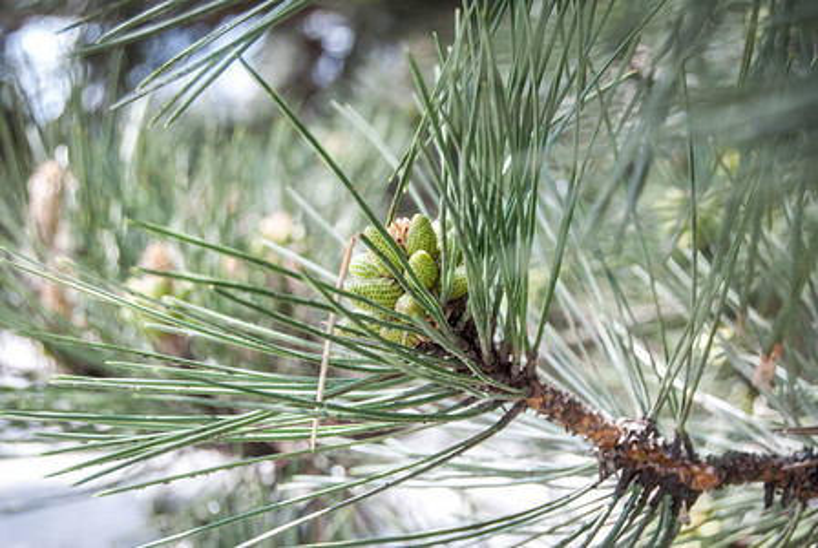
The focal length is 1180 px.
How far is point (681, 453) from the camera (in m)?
0.302
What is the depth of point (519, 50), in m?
0.252
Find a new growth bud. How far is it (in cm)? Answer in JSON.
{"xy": [419, 265], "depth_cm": 28.3}
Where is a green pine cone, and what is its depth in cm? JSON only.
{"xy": [377, 293], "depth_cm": 28.3}
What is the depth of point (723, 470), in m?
0.297
